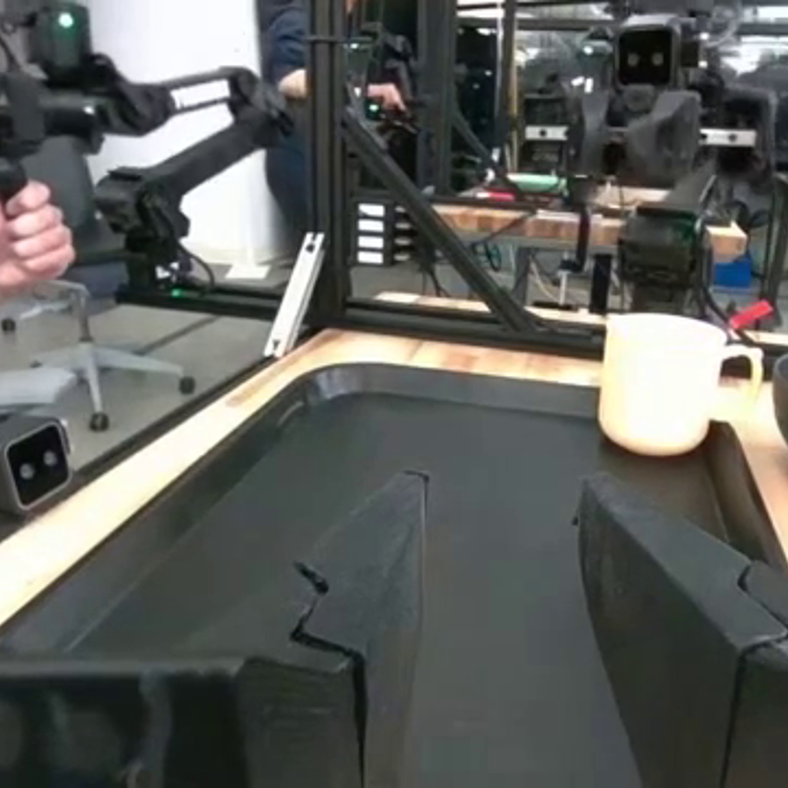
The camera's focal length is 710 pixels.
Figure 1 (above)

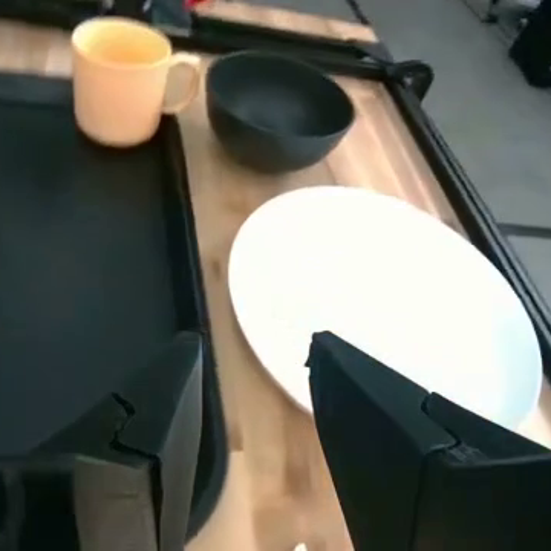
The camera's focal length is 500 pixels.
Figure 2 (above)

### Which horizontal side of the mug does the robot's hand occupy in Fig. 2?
right

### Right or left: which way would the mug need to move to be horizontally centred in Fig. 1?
left

